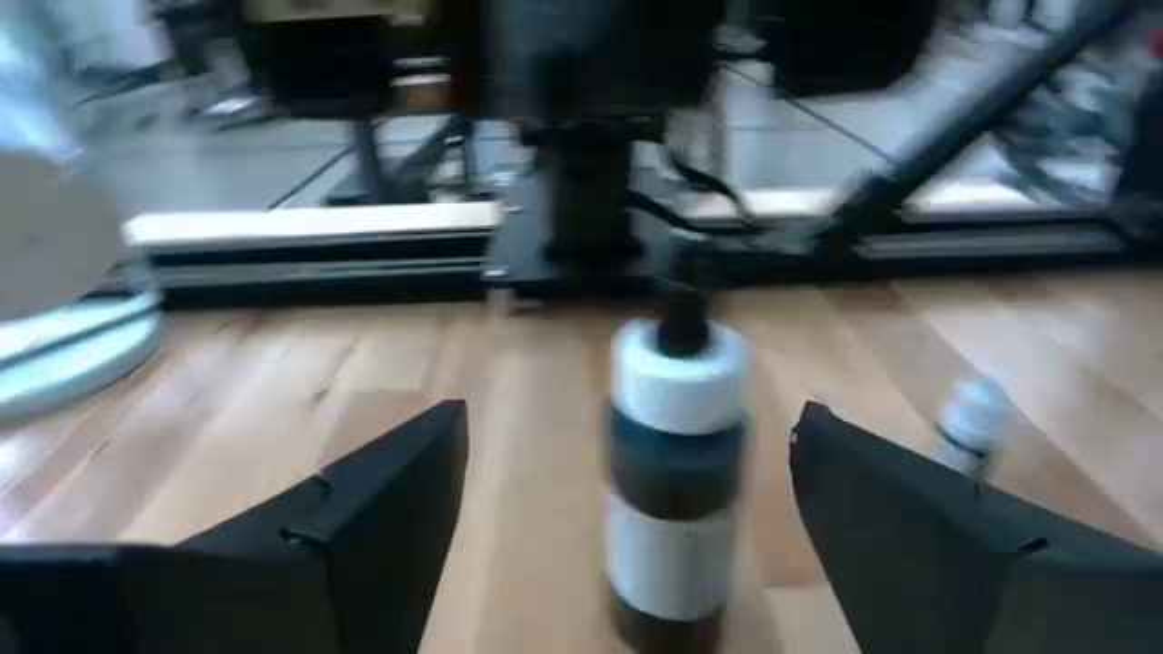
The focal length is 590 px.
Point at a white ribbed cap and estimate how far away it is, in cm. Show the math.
Position in the image: (680, 396)
Opposite edges: (613, 375), (744, 381)
Size in pixels = sqrt((744 - 613)**2 + (381 - 375)**2) = 131 px
True size ~ 2.8 cm
Depth = focal length * true size / size in pixels = 590 * 2.8 / 131 = 12.6 cm
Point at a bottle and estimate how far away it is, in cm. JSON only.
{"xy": [974, 415], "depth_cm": 20.0}
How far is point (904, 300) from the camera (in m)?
0.341
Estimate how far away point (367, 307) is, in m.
0.354
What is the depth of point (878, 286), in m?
0.357
